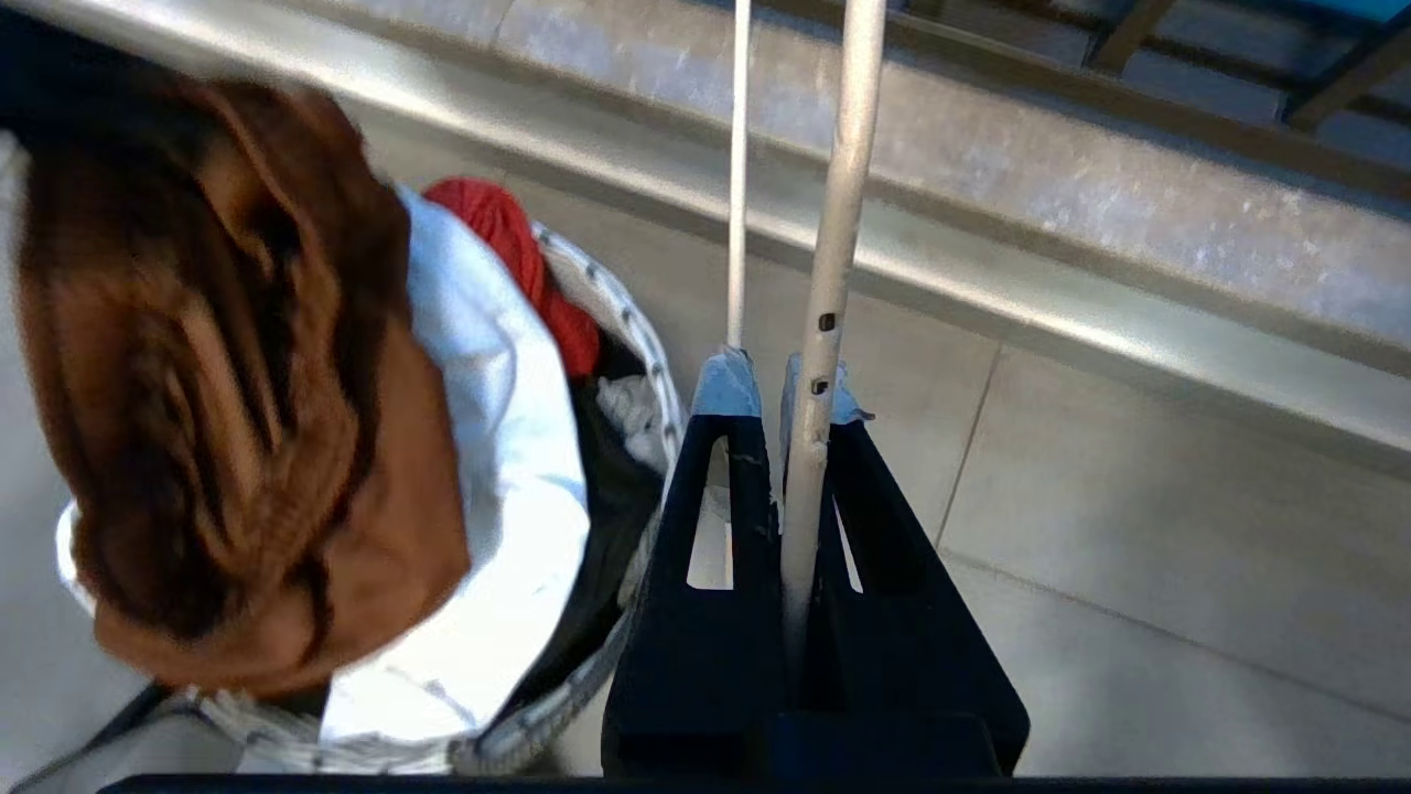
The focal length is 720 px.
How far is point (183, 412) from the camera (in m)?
0.34
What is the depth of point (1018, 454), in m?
0.75
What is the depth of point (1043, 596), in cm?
72.7
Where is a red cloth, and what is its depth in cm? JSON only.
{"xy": [482, 202], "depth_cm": 43.3}
